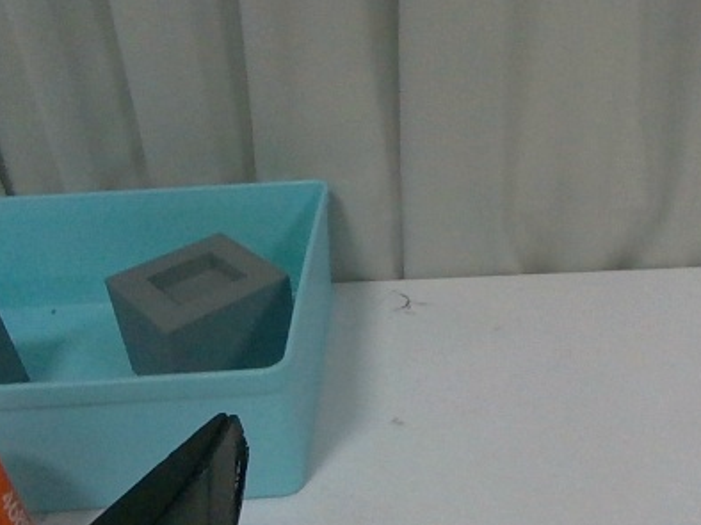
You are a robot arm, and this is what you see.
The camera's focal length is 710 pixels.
the square-recess cube at (205, 306) forward offset from fingertips along the approach axis (cm): 29.4
lateral correction for the square-recess cube at (205, 306): left
